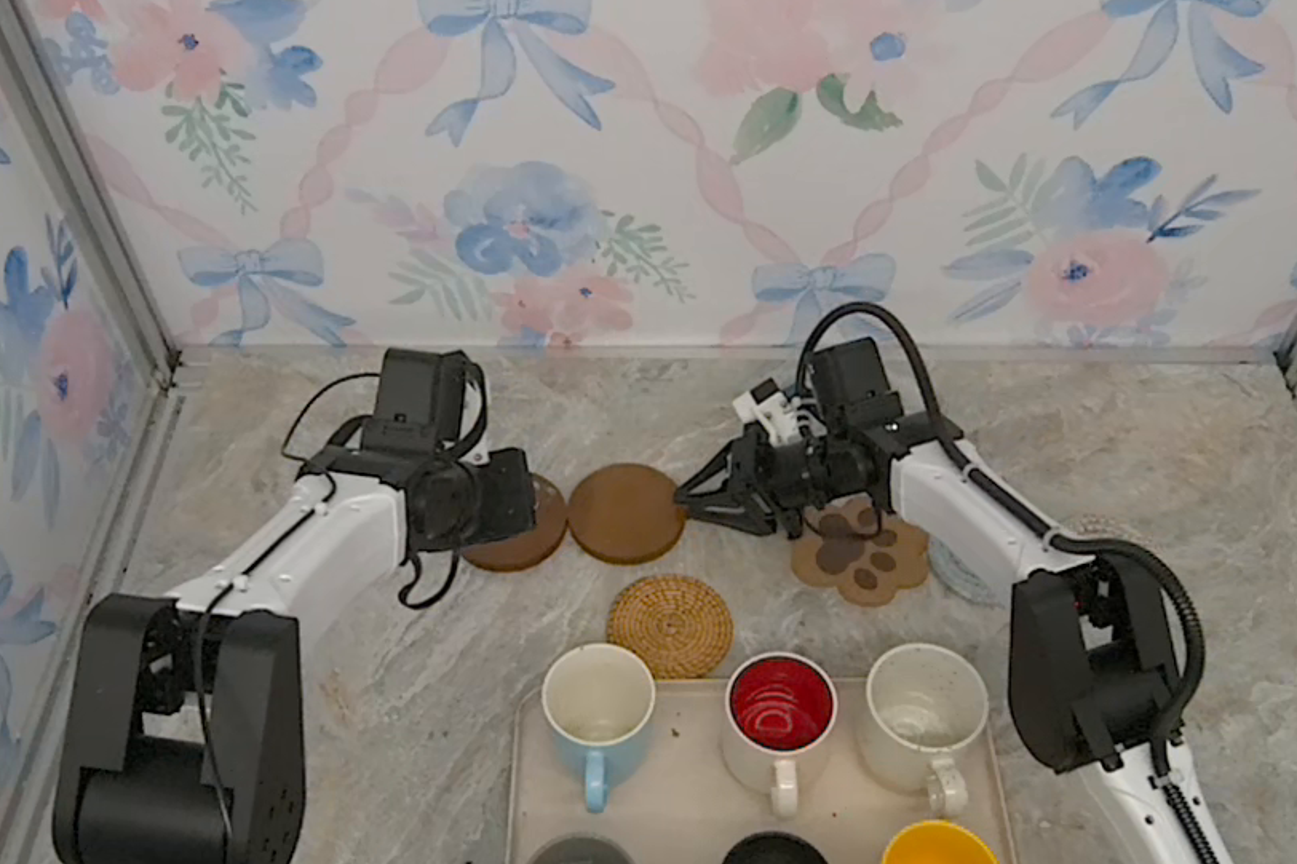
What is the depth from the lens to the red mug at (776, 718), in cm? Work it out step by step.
Edges: (746, 781), (806, 655)
Physical size ~ 10.4 cm
Apparent size = sqrt((806 - 746)**2 + (781 - 655)**2) = 140 px
Focal length ~ 1190 px
Depth = focal length * physical size / apparent size = 1190 * 10.4 / 140 = 88.4 cm
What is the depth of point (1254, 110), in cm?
105.1
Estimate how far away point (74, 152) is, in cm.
104.7
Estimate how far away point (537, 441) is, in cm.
115.7
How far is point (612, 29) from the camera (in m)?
0.999
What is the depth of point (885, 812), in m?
0.914
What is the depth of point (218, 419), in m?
1.180
